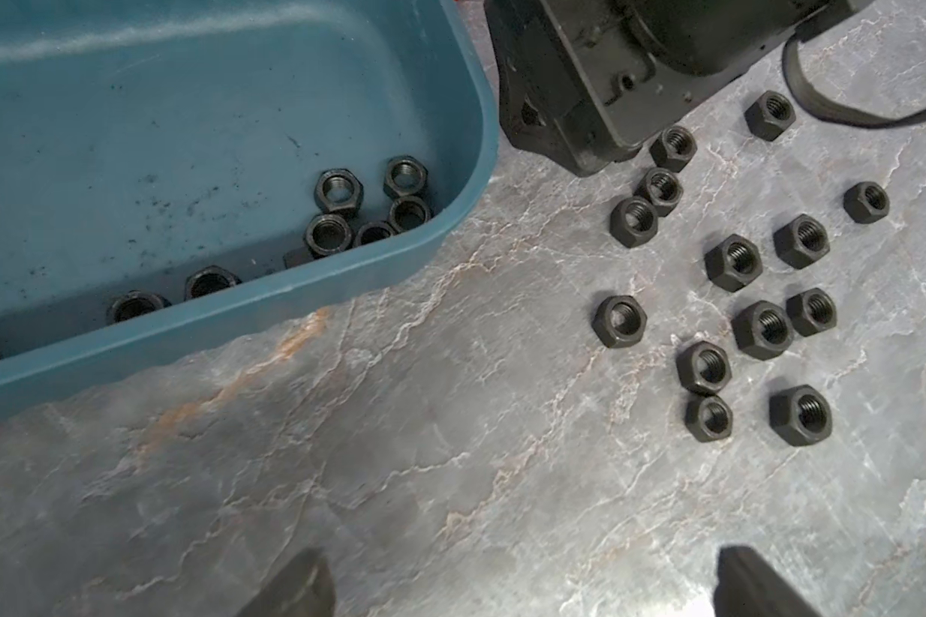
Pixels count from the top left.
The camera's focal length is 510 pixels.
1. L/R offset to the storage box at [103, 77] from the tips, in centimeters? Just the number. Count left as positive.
17.3
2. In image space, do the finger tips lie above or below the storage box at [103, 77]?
below
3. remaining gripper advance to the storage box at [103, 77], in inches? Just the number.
6.4
